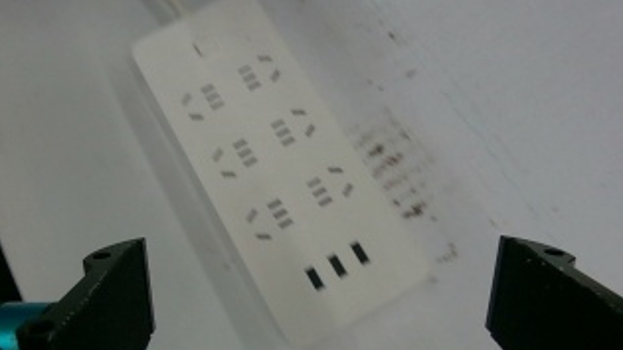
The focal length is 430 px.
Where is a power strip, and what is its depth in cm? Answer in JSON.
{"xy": [331, 258], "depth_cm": 22.8}
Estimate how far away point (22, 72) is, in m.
0.300
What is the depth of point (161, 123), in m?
0.284
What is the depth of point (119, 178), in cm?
27.7
